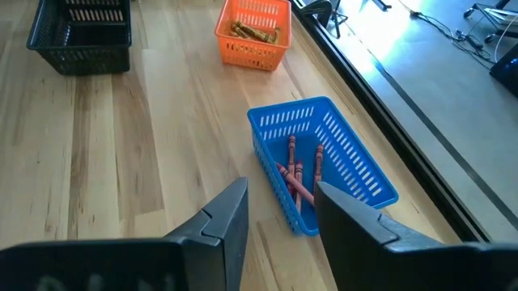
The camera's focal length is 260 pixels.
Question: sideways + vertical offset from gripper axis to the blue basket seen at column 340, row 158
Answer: 83 mm right, 74 mm down

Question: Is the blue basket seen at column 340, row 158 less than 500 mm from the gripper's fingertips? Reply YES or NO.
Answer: YES

